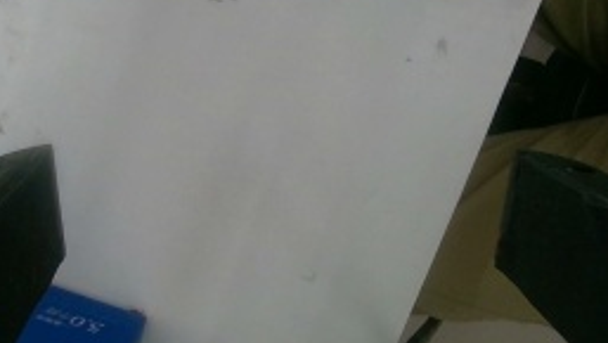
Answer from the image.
Query: Which is closest to the camera between the spot at pixel (x=400, y=261) and the blue box @ (x=69, y=341)?
Result: the blue box @ (x=69, y=341)
Query: Please tell me the depth of the spot at pixel (x=180, y=136) as seen from the camera.
Result: 27.9 cm
Query: If I drew a straight line from the blue box @ (x=69, y=341) to the spot at pixel (x=400, y=261), how long would it be?
Result: 18.2 cm
Query: In three-dimensional space, how far apart are the spot at pixel (x=571, y=296) and the spot at pixel (x=162, y=17)?
Result: 23.7 cm
Query: How far back from the lens is the spot at pixel (x=557, y=136)?
Result: 44.3 cm
